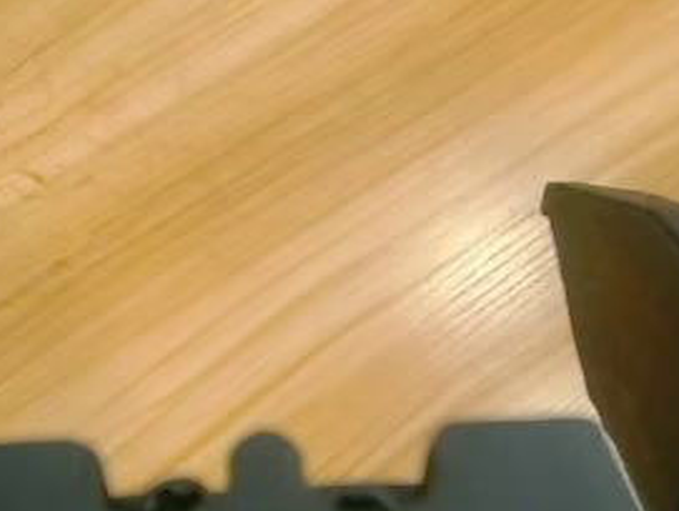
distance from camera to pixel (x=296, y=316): 29.5 centimetres
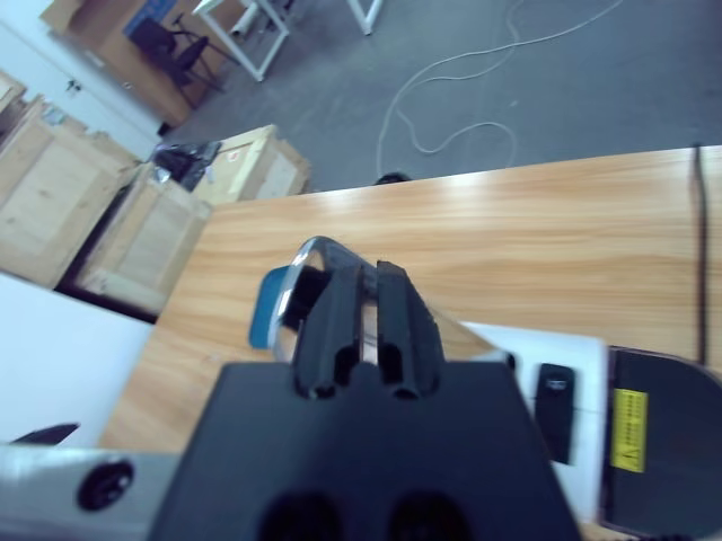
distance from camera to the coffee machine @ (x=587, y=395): 16.7 centimetres
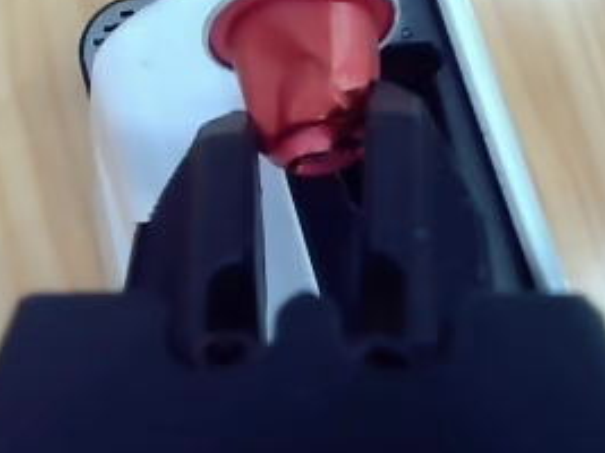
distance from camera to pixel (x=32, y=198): 32.1 centimetres
